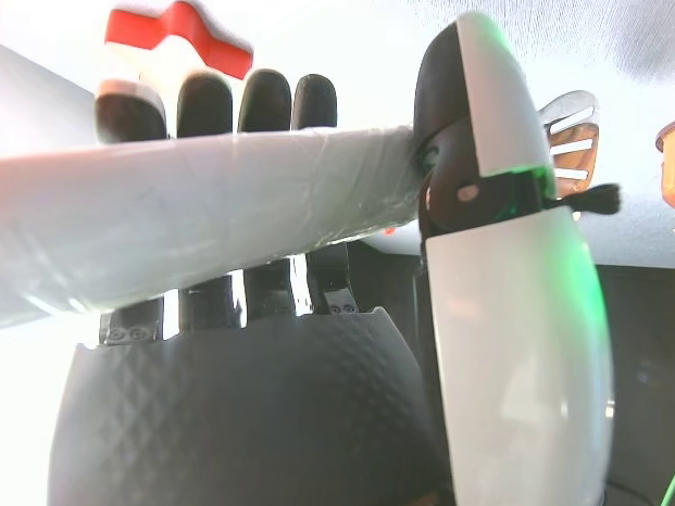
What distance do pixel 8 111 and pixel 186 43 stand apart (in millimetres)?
147

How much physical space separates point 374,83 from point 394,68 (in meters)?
0.016

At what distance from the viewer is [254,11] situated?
0.150 meters

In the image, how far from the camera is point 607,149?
222 millimetres

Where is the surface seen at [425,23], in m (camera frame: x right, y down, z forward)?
(0.037, -0.096, 0.146)

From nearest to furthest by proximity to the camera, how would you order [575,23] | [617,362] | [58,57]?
[575,23]
[58,57]
[617,362]

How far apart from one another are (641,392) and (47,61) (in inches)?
32.87

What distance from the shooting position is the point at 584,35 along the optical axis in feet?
0.453

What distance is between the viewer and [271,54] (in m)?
0.178

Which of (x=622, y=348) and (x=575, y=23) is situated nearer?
(x=575, y=23)

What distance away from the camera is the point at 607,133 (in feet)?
0.667

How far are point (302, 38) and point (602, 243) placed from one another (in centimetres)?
49.1

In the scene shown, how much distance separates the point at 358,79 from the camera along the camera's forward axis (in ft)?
0.625

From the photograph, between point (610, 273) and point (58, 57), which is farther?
point (610, 273)

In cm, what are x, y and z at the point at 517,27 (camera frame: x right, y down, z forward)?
(7.3, -9.2, 14.1)

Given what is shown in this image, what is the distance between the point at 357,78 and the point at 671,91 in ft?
0.503

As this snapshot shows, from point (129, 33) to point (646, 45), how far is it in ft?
0.720

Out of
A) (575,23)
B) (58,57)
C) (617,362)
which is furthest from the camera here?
(617,362)

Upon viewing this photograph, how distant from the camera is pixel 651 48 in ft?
0.450

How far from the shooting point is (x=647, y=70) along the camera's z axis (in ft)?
0.489

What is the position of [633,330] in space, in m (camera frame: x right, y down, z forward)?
(0.504, 0.131, 0.560)

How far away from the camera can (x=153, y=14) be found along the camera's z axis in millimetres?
156
